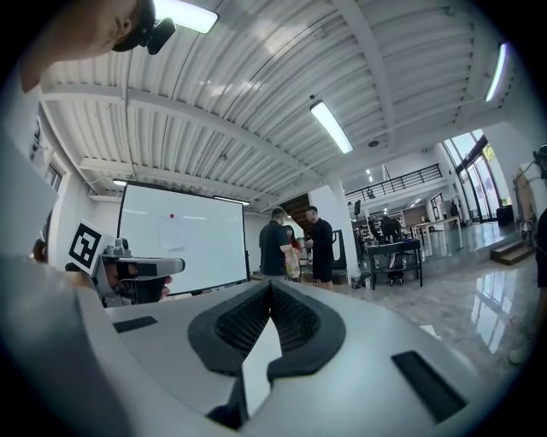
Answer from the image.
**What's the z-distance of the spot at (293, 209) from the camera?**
5101 mm.

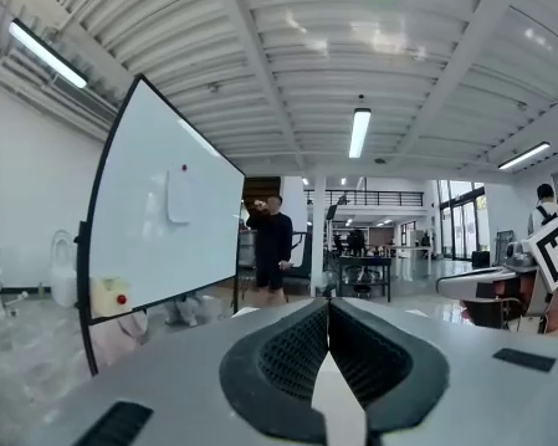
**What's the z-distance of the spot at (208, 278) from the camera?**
1246 mm.

